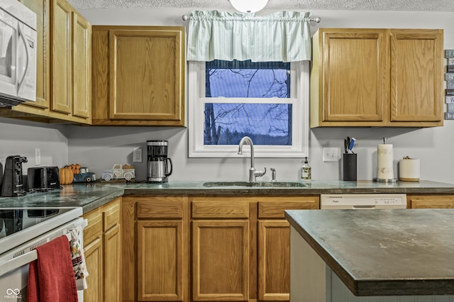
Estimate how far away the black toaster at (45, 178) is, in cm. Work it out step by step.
Edge pixels: (27, 179), (59, 179)
Physical size ≈ 21.2 cm
Size in pixels = 59 - 27 = 32 px
Focal length ≈ 370 px
Distance = focal length × physical size / size in pixels = 370 × 21.2 / 32 = 245.1 cm
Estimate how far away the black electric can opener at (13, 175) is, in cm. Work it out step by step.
Edge pixels: (15, 155), (12, 197)
Physical size ≈ 24.2 cm
Size in pixels = √((15 - 12)² + (197 - 155)²) = 42 px
Distance = focal length × physical size / size in pixels = 370 × 24.2 / 42 = 213.2 cm
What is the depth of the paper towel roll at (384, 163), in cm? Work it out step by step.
Edge pixels: (385, 143), (385, 179)
Physical size ≈ 29.9 cm
Size in pixels = 179 - 143 = 36 px
Distance = focal length × physical size / size in pixels = 370 × 29.9 / 36 = 307.3 cm
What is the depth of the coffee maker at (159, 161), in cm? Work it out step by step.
Edge pixels: (159, 140), (159, 182)
Physical size ≈ 35.1 cm
Size in pixels = 182 - 140 = 42 px
Distance = focal length × physical size / size in pixels = 370 × 35.1 / 42 = 309.2 cm
